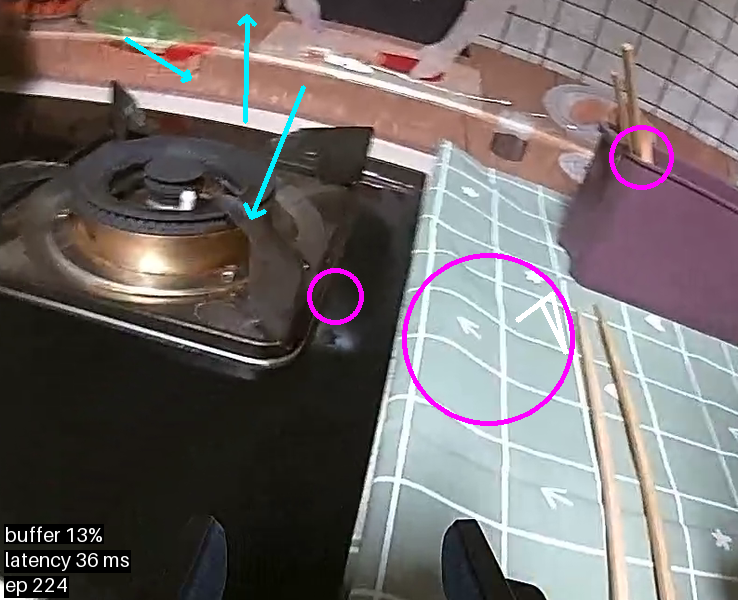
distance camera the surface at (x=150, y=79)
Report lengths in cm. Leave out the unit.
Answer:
53.7
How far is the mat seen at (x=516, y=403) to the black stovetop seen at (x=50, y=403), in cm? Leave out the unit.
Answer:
21.4
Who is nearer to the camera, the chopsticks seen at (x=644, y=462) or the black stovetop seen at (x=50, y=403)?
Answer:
black stovetop
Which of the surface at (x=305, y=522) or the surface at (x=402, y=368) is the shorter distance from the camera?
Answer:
surface at (x=305, y=522)
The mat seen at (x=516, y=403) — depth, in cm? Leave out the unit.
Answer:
27.5
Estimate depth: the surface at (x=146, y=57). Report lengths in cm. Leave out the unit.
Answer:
52.7
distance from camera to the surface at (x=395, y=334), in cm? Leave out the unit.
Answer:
28.9
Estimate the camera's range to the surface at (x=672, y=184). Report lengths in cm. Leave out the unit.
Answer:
34.5
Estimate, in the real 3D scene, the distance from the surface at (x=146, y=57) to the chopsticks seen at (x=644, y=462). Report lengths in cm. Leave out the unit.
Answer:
56.5
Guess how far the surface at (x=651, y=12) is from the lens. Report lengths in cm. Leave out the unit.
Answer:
44.4
